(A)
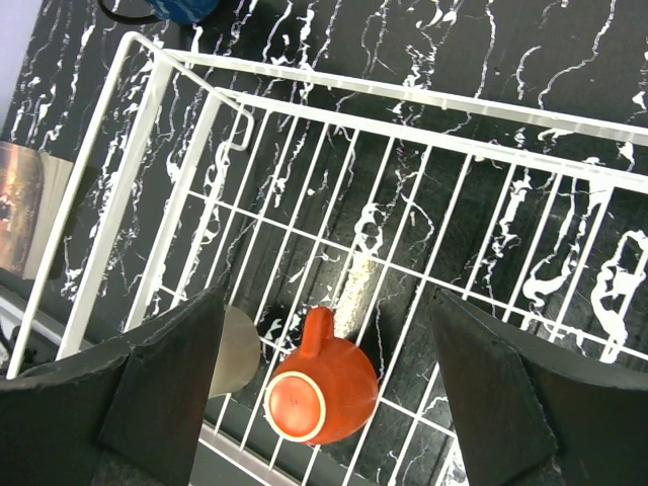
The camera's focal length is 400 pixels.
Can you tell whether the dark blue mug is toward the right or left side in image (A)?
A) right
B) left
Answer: B)
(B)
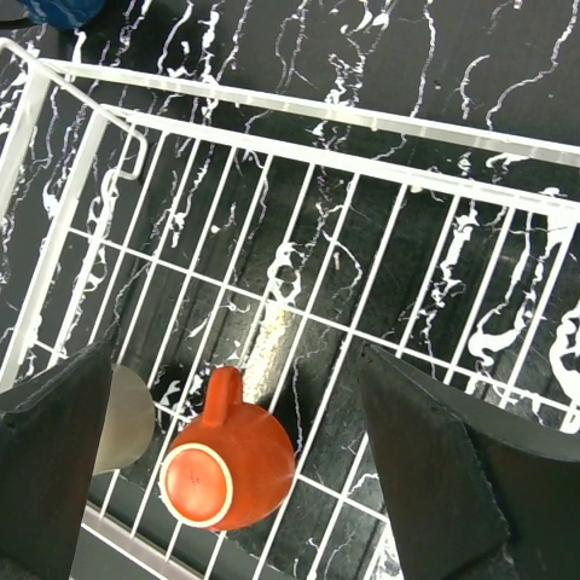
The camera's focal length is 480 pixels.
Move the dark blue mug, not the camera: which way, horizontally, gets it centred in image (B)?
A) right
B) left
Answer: A)
